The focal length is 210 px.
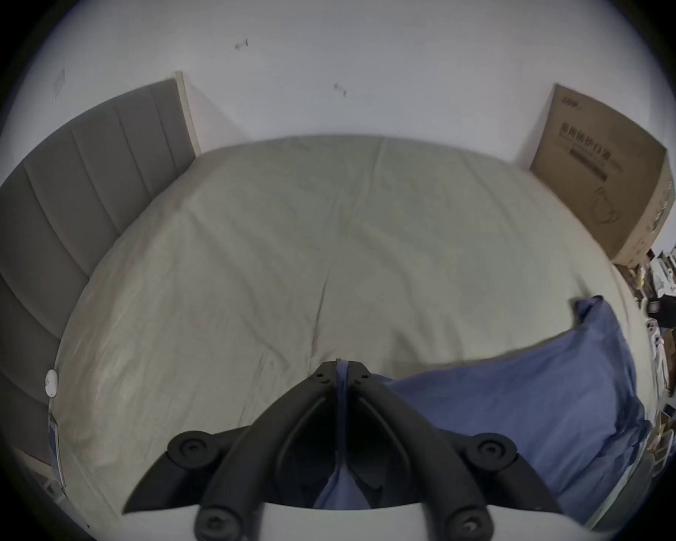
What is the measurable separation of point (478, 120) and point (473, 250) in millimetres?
721

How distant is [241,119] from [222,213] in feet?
1.857

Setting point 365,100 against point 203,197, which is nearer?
point 203,197

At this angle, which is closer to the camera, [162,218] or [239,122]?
[162,218]

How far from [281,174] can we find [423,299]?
0.395 meters

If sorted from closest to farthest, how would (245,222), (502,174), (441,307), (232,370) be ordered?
(232,370) < (441,307) < (245,222) < (502,174)

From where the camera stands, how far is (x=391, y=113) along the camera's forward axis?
0.606 metres

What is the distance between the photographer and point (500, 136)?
0.590 metres

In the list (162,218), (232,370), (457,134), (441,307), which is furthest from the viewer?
(457,134)

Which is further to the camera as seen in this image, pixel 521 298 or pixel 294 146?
pixel 294 146

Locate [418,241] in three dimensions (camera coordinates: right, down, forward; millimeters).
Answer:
(114, -41, 283)

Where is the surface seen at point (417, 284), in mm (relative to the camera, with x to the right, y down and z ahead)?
(92, 17, 236)

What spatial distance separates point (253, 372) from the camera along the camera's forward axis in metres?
0.173

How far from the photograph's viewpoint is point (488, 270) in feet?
0.817

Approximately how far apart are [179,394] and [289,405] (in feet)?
0.595

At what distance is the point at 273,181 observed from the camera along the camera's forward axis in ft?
1.359

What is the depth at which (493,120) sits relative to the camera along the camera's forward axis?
550mm

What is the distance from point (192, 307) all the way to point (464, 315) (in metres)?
0.320

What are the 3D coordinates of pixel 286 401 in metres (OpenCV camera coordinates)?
(-0.020, 0.051, 0.070)

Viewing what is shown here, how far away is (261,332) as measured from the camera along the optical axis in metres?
0.200

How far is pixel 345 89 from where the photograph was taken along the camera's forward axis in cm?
55.0

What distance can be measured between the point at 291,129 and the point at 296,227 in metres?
0.598

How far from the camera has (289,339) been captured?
195 mm
